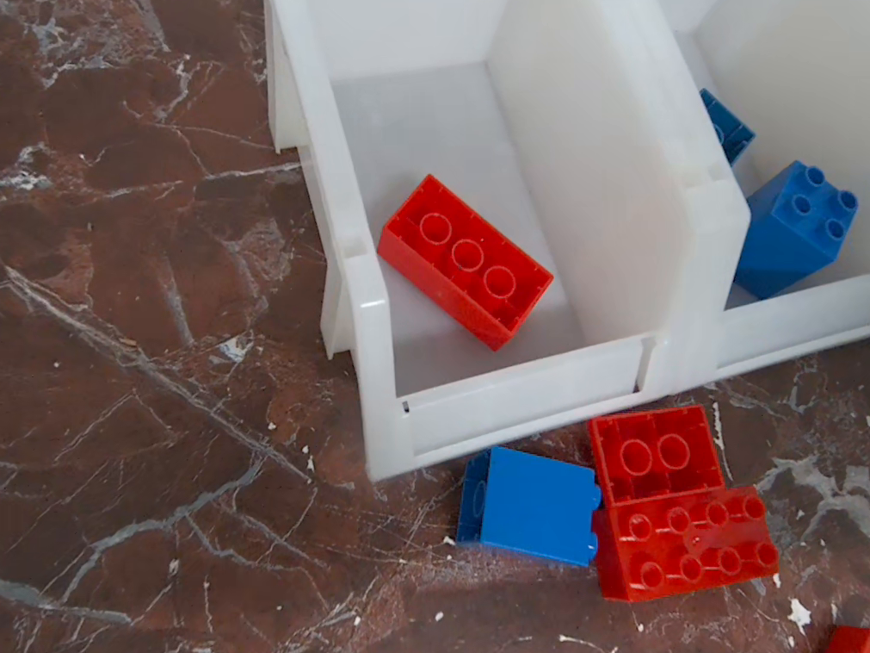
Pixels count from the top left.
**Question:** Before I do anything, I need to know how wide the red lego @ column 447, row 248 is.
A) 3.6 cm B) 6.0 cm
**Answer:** A

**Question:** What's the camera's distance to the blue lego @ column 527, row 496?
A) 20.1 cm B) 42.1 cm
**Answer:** A

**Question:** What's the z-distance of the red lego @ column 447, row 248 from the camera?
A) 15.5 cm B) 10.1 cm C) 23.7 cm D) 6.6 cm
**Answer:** C

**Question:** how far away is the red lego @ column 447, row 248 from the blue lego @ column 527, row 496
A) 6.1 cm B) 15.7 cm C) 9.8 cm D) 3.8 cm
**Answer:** C

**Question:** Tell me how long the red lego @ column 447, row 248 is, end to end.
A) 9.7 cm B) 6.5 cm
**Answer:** B

